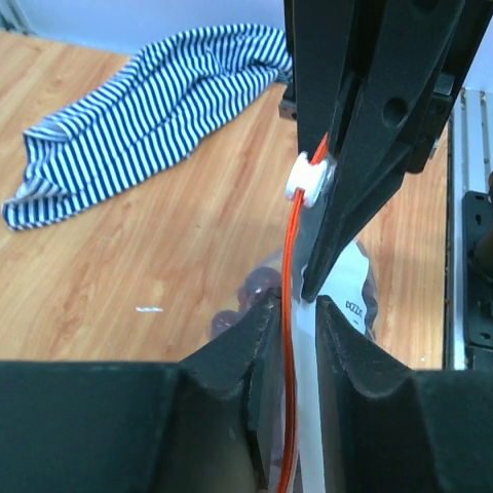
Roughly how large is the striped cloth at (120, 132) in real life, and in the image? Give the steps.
True size ≈ 42.0 cm
Endpoints: (3, 216), (270, 28)
Size in pixels = sqrt((270 - 3)^2 + (216 - 28)^2) = 327 px
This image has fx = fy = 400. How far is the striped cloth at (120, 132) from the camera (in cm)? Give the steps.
Distance = focal length * true size / size in pixels = 400 * 42.0 / 327 = 51.4 cm
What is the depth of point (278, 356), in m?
0.127
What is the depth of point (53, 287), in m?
0.405
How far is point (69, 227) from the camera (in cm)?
44.2
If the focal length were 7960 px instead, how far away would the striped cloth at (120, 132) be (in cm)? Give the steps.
Distance = focal length * true size / size in pixels = 7960 * 42.0 / 327 = 1022.4 cm
